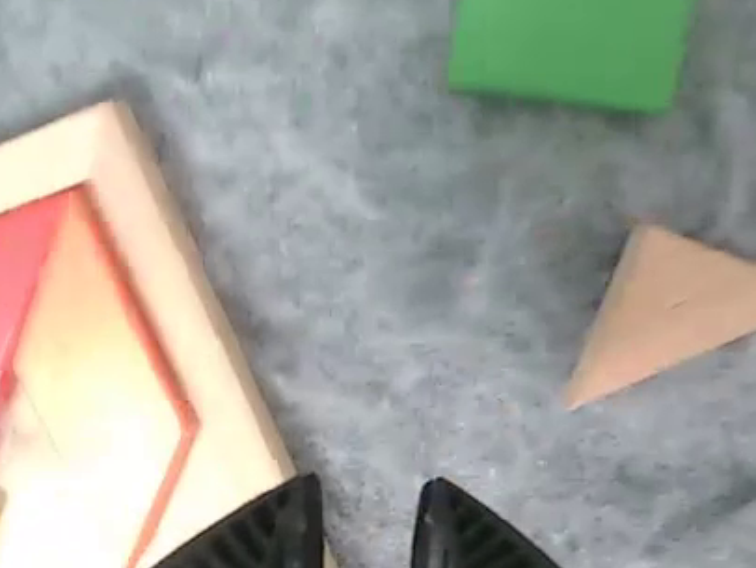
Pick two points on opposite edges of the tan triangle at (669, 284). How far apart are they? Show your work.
Actual span: about 2.7 cm
Endpoints: (643, 223), (700, 354)
Span in the image = sqrt((700 - 643)^2 + (354 - 223)^2) = 143 px
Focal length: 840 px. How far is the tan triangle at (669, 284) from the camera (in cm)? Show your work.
Distance = focal length * actual span / span in the image = 840 * 2.7 / 143 = 15.9 cm
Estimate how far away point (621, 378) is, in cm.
15.8
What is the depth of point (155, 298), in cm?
15.2
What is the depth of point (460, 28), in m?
0.135
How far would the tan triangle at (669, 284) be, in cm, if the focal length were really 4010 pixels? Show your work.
Distance = focal length * actual span / span in the image = 4010 * 2.7 / 143 = 75.7 cm
